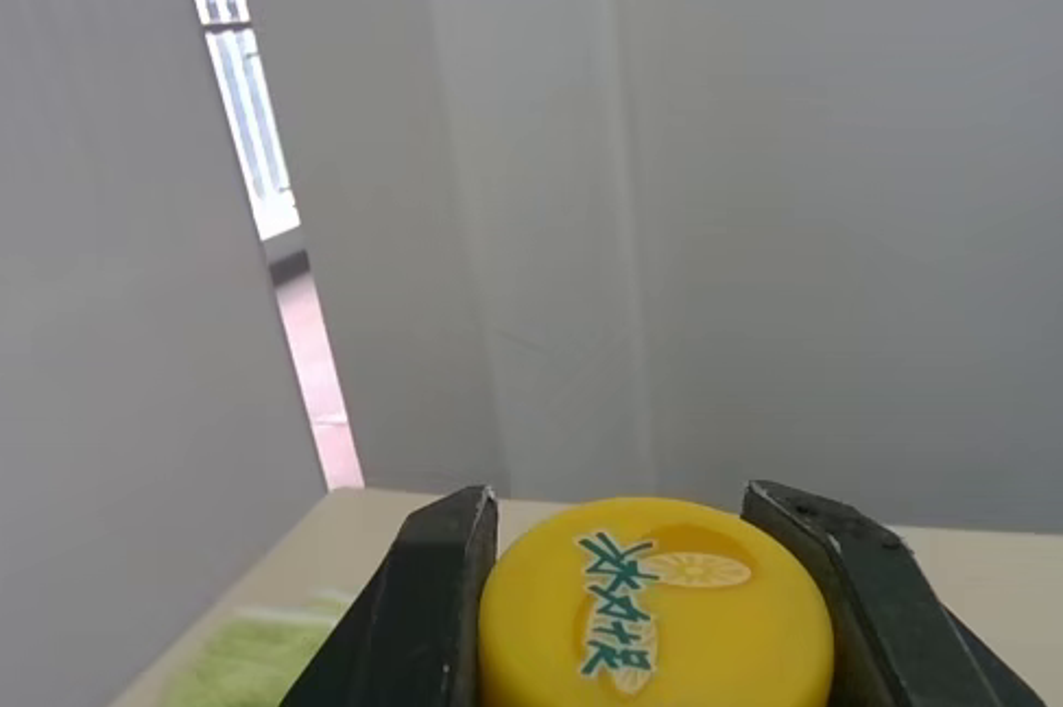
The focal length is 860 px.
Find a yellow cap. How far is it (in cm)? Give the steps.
Position in the image: (655, 636)
Endpoints: (481, 687), (823, 705)
Apparent span = sqrt((823 - 481)^2 + (705 - 687)^2) = 342 px
Real span ≈ 2.7 cm
Distance from the camera = focal length * real span / apparent span = 860 * 2.7 / 342 = 6.8 cm
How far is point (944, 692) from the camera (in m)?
0.061
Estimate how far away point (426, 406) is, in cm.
84.6
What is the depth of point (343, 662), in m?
0.065
